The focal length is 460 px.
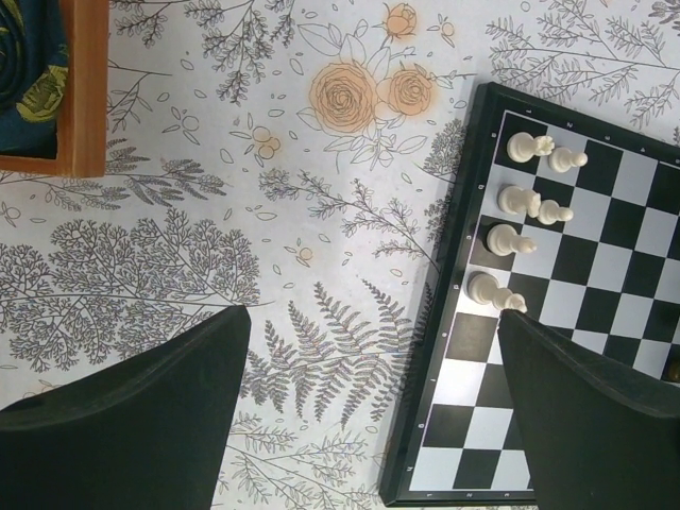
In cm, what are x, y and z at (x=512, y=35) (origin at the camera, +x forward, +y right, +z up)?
(27.6, 10.8, 13.7)

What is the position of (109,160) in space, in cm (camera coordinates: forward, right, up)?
(24.6, -11.7, 4.8)

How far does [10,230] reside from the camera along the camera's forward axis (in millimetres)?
242

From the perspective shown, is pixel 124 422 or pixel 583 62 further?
pixel 583 62

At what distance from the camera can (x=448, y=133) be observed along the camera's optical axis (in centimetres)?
27.9

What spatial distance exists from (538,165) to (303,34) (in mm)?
160

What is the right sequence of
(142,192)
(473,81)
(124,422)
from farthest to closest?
(473,81) > (142,192) > (124,422)

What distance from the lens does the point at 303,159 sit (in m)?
0.265

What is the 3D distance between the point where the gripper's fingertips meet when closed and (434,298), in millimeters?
147

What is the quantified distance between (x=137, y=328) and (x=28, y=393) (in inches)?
2.52

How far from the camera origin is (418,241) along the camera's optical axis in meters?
0.288

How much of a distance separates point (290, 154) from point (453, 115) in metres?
0.103

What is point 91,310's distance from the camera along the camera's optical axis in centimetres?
25.7

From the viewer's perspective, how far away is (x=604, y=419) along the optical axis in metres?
0.077

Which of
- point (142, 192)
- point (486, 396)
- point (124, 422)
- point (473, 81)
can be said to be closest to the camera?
point (124, 422)

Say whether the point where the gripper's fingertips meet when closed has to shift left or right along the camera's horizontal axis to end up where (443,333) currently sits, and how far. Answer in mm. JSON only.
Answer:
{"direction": "right", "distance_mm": 54}

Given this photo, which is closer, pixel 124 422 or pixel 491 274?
pixel 124 422

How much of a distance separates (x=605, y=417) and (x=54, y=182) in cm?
26.1

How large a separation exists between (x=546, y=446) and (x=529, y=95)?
0.229 metres

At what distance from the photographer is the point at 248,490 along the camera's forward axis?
0.968ft

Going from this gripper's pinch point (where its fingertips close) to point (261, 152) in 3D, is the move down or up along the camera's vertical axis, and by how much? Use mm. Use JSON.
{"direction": "up", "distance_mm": 77}

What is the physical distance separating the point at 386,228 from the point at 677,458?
0.754 feet

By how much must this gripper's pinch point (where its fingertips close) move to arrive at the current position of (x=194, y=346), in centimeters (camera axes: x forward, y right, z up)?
(-4.1, -4.5, -0.1)

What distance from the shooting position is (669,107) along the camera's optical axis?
309 mm

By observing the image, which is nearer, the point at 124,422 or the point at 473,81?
the point at 124,422

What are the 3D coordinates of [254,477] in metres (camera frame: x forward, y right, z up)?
(0.294, -0.054, -0.142)

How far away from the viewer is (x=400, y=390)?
0.999ft
